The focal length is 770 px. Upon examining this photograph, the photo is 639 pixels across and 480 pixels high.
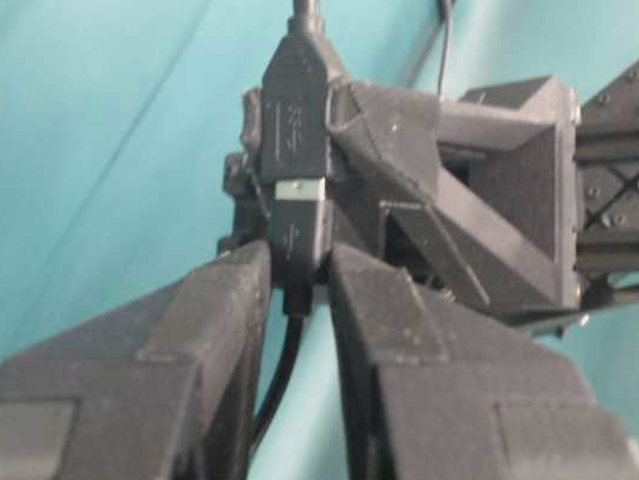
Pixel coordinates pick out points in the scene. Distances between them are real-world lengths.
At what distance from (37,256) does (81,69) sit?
0.253ft

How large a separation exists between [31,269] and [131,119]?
0.243 ft

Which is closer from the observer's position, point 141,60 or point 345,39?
point 141,60

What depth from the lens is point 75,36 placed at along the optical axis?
0.923ft

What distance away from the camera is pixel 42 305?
32.4 centimetres

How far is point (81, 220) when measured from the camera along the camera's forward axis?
32.3cm

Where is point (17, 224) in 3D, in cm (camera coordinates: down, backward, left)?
(-0.6, -29.3, 11.5)

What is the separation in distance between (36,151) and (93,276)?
0.245ft

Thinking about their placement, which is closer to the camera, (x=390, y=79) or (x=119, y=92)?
(x=119, y=92)

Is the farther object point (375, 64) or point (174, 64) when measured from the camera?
point (375, 64)

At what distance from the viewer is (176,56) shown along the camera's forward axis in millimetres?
331

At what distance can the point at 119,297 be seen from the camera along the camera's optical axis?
0.36 metres

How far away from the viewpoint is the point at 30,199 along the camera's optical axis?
29.4 cm

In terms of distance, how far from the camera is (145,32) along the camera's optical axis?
1.018 ft

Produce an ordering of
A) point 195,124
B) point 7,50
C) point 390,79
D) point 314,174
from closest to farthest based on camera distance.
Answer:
point 314,174
point 7,50
point 195,124
point 390,79

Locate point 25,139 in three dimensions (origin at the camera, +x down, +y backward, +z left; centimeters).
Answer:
(-3.6, -28.1, 10.7)

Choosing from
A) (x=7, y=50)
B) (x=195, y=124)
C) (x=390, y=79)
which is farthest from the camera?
(x=390, y=79)

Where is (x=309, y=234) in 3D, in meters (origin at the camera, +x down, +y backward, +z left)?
(-0.001, -0.162, 0.002)

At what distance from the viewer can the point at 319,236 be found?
0.532ft

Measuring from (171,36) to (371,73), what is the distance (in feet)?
0.62

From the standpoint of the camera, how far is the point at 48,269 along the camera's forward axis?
0.32 m

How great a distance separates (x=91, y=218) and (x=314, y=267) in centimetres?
19.2

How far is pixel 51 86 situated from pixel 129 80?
0.128 feet
